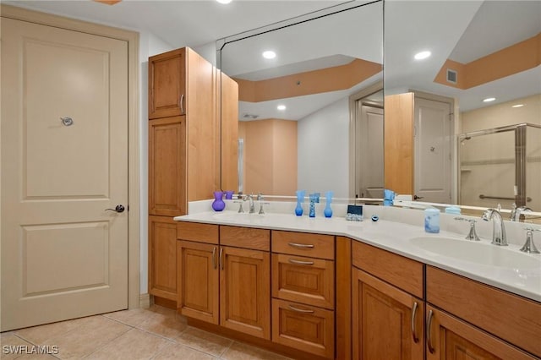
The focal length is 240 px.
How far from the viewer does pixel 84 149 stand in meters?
2.04

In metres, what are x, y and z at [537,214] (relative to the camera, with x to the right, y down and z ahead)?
(1.15, 0.15, 1.04)

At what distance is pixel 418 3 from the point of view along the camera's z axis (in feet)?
5.25

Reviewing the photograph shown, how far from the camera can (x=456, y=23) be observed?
135cm

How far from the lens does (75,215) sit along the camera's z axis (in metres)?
2.02

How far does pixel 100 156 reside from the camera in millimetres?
2092

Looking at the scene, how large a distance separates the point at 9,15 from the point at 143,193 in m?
1.65

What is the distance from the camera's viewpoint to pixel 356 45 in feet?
6.28

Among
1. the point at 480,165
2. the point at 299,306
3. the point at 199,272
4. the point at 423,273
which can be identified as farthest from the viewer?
the point at 199,272

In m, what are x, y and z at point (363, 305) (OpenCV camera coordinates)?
(0.48, 0.64, 1.24)

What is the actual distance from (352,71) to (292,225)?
1286 mm

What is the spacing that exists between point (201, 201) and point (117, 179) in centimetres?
76

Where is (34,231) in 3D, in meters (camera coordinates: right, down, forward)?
(-1.87, 0.41, 1.91)

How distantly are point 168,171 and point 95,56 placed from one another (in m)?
1.18

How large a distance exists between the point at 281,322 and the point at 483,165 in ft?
4.68

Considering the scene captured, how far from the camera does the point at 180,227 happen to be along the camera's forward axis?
1843 millimetres

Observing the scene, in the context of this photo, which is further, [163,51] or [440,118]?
[163,51]

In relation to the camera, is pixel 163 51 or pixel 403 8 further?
pixel 163 51

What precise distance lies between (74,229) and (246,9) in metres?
2.29

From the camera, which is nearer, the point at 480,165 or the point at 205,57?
the point at 480,165

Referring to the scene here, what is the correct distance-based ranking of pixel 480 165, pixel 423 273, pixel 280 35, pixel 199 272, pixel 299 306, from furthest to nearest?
pixel 280 35
pixel 199 272
pixel 299 306
pixel 480 165
pixel 423 273

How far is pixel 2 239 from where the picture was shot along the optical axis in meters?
1.83

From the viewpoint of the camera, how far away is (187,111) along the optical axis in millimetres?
2047
